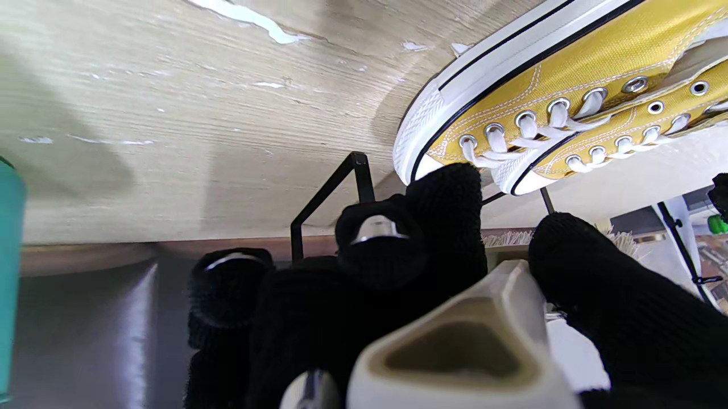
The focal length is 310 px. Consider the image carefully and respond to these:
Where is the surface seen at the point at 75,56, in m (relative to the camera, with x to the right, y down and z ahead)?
(-0.138, -0.068, 0.142)

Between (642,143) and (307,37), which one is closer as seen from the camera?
(307,37)

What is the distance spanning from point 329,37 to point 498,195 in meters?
0.36

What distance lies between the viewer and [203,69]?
0.533 feet

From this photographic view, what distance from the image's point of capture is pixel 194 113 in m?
0.19

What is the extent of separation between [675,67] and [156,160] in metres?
0.32

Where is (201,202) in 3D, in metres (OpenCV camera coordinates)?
(-0.168, 0.001, 0.306)

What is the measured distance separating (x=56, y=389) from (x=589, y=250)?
1.613 feet

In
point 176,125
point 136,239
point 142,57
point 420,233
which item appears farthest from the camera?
point 136,239

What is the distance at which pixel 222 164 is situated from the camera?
0.822 ft

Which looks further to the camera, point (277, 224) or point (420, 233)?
point (277, 224)

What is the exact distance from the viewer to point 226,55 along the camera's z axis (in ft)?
0.52

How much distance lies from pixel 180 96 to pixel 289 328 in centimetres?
17.7

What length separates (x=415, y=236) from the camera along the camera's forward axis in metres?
0.06

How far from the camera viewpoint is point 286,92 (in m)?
0.19

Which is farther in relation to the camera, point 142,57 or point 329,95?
point 329,95

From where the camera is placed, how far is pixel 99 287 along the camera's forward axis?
368 millimetres

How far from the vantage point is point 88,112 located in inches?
6.84

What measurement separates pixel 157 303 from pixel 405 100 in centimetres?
39.5

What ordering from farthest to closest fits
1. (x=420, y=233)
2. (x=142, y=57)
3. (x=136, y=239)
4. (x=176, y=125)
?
(x=136, y=239)
(x=176, y=125)
(x=142, y=57)
(x=420, y=233)

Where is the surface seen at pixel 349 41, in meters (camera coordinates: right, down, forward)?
(-0.012, -0.085, 0.165)

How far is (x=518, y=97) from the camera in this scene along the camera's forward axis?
0.547 ft
